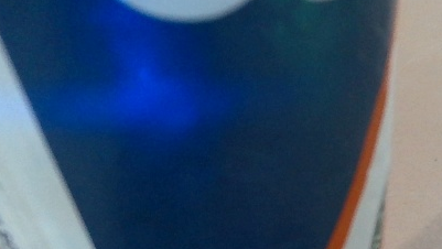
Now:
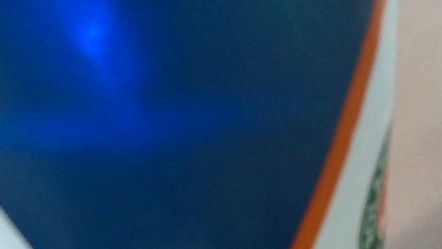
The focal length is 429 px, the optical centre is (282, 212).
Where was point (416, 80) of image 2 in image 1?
[407, 113]
